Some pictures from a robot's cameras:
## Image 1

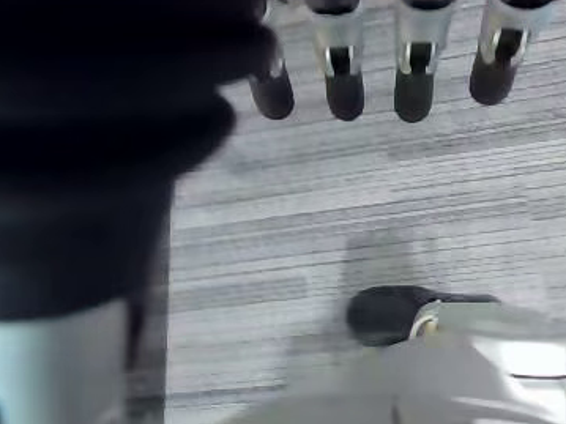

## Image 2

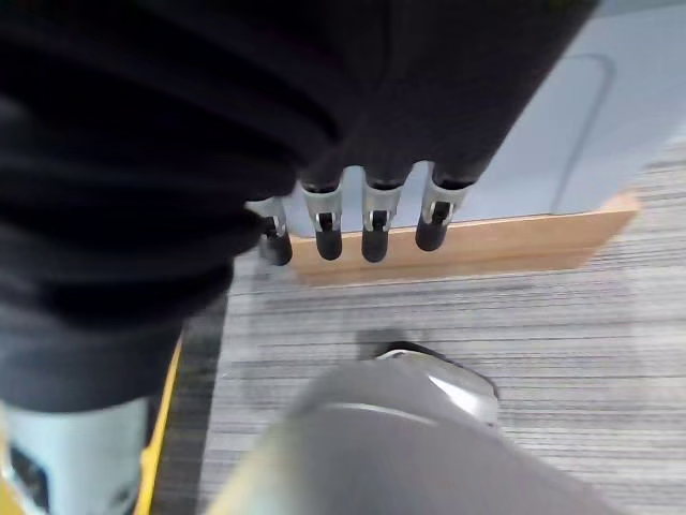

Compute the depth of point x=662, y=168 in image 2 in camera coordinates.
57.8 cm
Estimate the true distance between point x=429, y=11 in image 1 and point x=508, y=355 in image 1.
22.8 cm
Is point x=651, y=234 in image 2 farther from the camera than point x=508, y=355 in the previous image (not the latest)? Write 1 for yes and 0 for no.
1
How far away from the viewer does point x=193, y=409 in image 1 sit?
59.9 cm
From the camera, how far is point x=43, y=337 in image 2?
7.2 cm
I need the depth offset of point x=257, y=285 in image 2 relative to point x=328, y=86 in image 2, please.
61.2 cm
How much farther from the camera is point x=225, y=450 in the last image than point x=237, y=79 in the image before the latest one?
51.9 cm
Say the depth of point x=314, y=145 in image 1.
60.7 cm
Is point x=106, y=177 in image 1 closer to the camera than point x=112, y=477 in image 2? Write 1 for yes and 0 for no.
1
